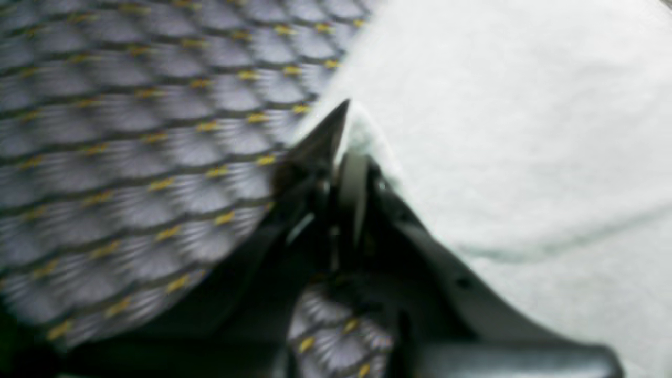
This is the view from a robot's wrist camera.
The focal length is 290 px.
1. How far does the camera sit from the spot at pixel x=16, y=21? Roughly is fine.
15 cm.
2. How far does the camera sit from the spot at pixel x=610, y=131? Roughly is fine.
24 cm.
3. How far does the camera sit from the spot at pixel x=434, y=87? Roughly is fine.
21 cm.
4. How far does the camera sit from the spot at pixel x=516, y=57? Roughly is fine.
23 cm.
